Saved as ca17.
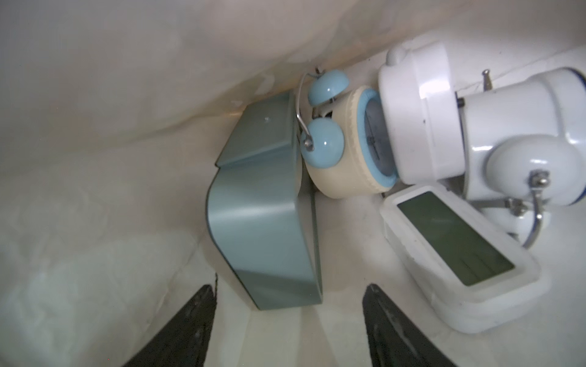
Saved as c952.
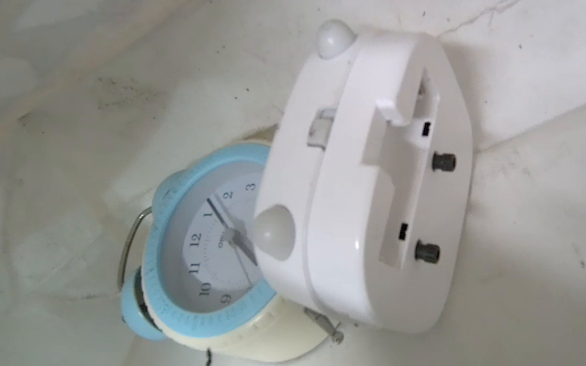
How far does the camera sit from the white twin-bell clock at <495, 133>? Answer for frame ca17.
About 12.6 centimeters
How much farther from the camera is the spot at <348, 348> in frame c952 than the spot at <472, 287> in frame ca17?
6.1 centimeters
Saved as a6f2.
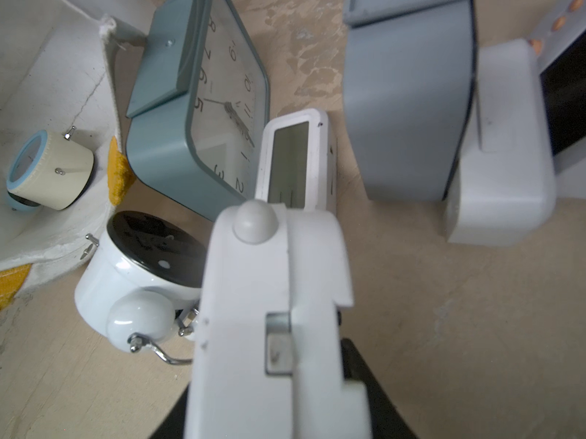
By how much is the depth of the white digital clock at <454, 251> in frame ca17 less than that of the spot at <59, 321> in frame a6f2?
14.0 centimeters
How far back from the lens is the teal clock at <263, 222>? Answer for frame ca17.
About 9.2 centimeters
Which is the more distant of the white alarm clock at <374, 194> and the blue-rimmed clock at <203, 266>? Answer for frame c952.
The blue-rimmed clock
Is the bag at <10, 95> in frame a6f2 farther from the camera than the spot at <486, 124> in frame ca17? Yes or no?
Yes
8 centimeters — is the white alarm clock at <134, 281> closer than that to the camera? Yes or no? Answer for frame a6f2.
No
